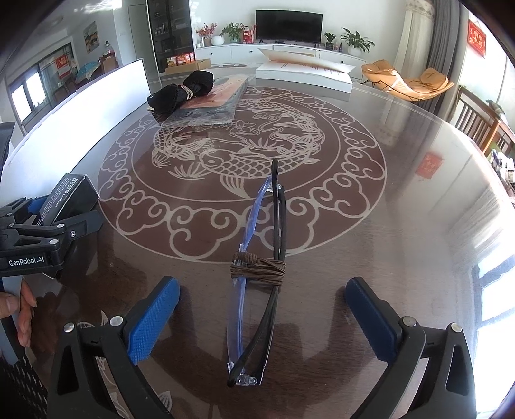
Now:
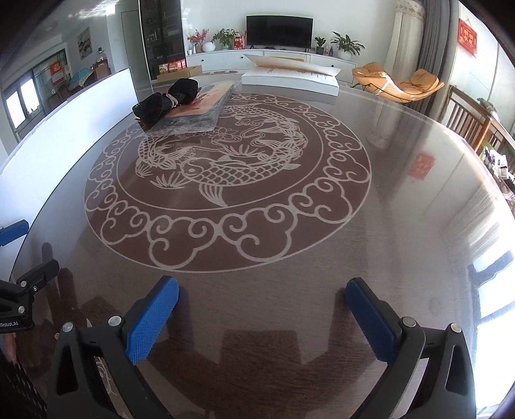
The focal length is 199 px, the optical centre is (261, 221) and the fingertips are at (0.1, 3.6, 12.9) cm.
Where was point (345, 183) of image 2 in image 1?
[362, 180]
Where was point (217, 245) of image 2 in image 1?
[241, 236]
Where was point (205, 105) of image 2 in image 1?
[221, 97]
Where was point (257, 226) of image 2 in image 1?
[280, 218]
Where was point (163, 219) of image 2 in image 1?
[183, 210]
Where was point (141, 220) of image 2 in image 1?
[160, 211]
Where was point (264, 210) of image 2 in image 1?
[286, 203]
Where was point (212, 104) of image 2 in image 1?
[229, 97]
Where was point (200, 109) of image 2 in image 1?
[215, 102]
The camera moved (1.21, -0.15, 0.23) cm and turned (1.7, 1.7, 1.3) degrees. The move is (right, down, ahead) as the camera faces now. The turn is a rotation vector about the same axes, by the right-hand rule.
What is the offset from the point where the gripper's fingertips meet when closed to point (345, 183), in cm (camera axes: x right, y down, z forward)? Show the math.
In image 1: (362, 180)
Lens distortion: too large to triangulate
Depth by eye: about 16.7 cm
Right of the camera: about 7.6 cm
Down from the camera: about -3.4 cm
Offset = (right, down, depth) - fingertips = (7.6, -3.4, 16.7) - (0.1, 3.6, 12.9) = (7.5, -7.0, 3.8) cm
Between the fingers? no
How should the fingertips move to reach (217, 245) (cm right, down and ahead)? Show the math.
In image 1: (241, 236)
Lens distortion: small
With the camera's turn undone = (241, 236) rotated by (-1.7, -1.7, -1.3) degrees = (235, 243)
Parallax in x = 235 - 217 = 18 px
Pixels from centre = 235 - 261 = -26 px
Depth = (focal length * move right - pixels from centre * move ahead) / parallax = (199 * 1.21 - (-26) * 0.23) / 18 = (240.79 - (-5.98)) / 18 = 246.77 / 18 = 13.7 cm
Right of the camera = (x - centre x) * depth / focal length = (217 - 261) * 13.7 / 199 = -3.0 cm
Down from the camera = (y - centre y) * depth / focal length = (245 - 221) * 13.7 / 199 = 1.7 cm
Offset = (right, down, depth) - fingertips = (-3.0, 1.7, 13.7) - (0.1, 3.6, 12.9) = (-3.1, -1.9, 0.8) cm
Between the fingers? maybe
